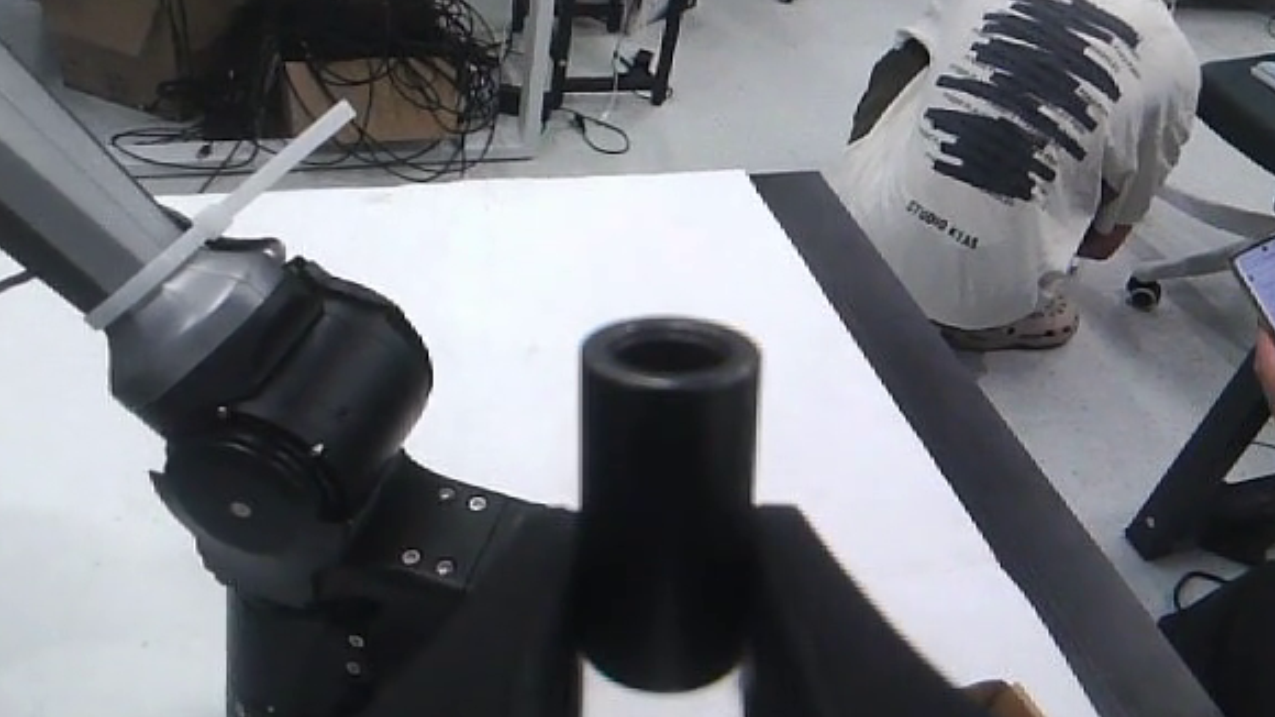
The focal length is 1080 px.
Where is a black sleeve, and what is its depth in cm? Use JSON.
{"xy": [669, 467], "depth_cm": 10.1}
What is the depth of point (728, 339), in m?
0.107
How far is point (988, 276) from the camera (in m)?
1.622
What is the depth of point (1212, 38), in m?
3.134
